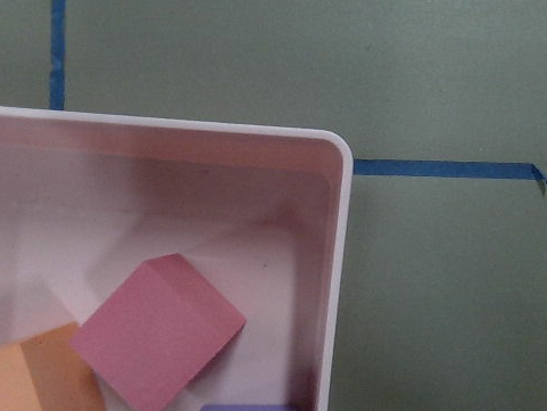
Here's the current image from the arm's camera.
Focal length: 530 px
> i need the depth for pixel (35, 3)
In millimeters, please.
Approx. 362 mm.
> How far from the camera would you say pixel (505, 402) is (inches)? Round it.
Approx. 13 in.
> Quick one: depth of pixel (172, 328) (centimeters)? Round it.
Approx. 28 cm.
